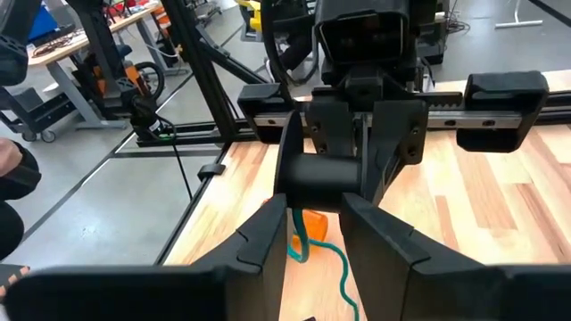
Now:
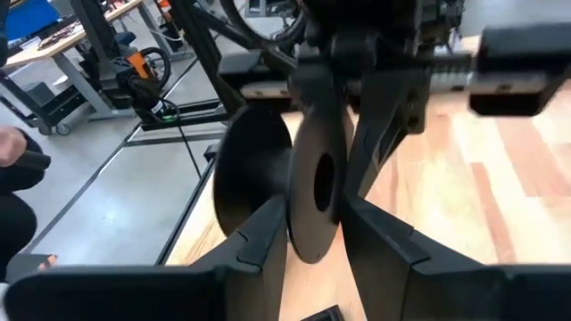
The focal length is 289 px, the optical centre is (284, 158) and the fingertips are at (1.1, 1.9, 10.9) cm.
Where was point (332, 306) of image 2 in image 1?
[309, 318]
